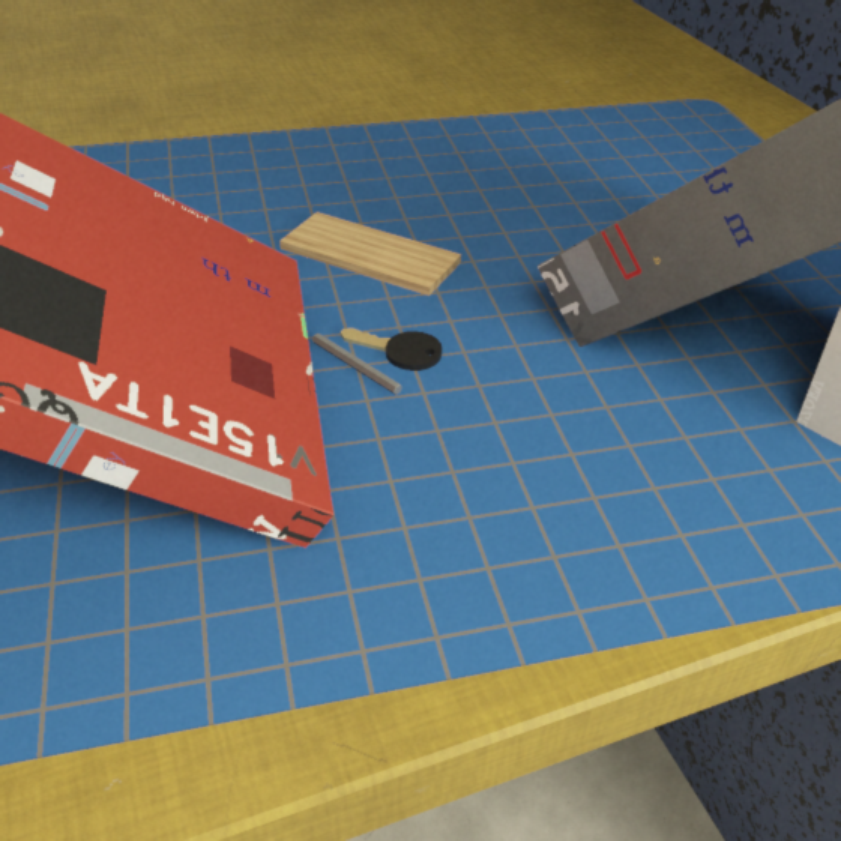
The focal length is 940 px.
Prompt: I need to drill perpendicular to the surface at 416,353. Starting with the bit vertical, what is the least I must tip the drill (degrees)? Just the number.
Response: 0

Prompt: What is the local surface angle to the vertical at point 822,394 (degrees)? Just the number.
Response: 0

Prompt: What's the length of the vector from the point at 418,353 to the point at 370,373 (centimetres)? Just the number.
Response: 2

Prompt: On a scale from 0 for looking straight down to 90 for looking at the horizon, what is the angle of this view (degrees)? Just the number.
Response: 49

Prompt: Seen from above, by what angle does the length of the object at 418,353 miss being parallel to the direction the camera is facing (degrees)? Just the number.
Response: 79

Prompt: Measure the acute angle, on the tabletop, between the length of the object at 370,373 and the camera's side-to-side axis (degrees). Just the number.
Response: 44

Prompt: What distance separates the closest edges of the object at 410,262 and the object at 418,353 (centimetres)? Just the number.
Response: 3

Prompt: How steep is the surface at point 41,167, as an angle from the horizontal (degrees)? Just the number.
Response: 35

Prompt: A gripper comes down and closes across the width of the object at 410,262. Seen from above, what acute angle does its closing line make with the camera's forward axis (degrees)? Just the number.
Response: 28

